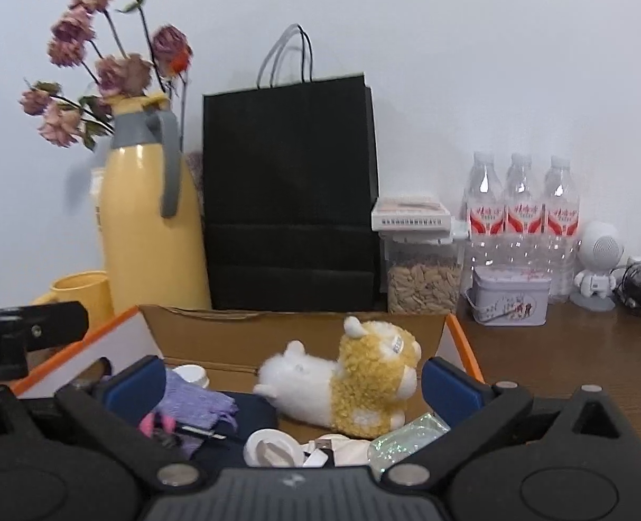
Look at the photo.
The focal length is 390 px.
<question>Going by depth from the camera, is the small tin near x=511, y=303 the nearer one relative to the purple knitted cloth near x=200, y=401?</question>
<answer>no</answer>
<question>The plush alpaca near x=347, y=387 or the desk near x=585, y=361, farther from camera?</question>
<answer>the desk</answer>
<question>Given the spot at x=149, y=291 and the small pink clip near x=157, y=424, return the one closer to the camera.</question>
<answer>the small pink clip near x=157, y=424</answer>
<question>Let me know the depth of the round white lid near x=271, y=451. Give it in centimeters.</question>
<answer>24.1 centimeters</answer>
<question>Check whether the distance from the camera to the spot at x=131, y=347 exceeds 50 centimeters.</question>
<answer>no</answer>
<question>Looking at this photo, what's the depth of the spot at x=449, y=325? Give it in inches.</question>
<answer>13.2 inches</answer>
